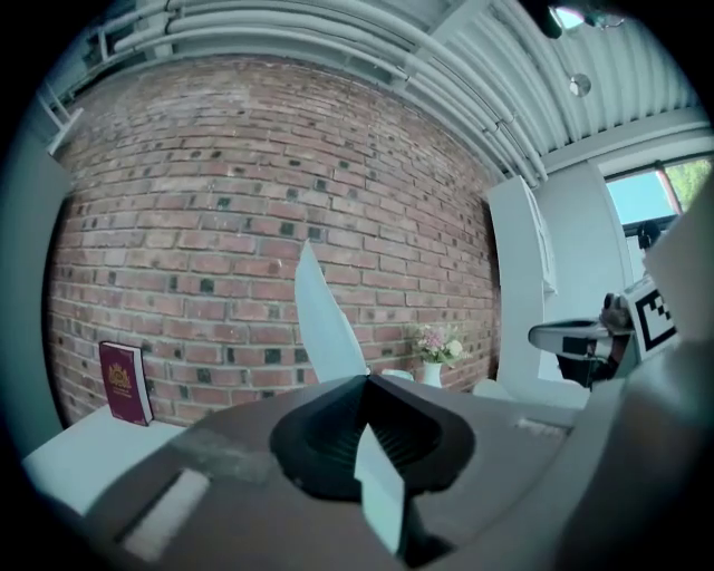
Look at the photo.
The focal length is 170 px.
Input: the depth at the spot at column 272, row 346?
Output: Somewhere near 0.398 metres.
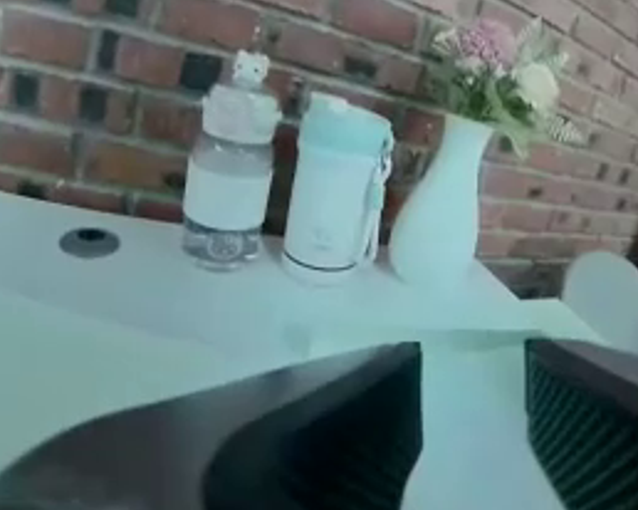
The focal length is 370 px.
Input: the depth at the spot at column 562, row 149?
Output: Somewhere near 0.520 metres.
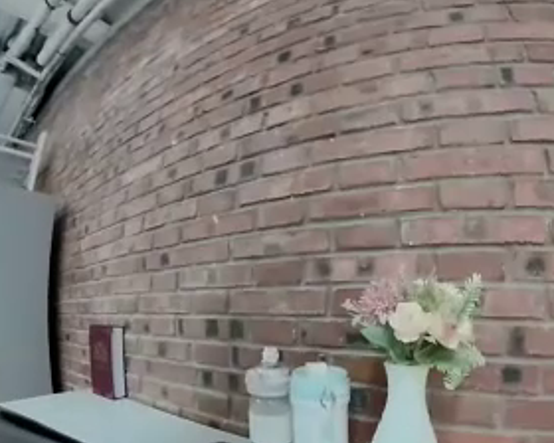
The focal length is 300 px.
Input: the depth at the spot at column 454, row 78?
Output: Somewhere near 0.498 metres.
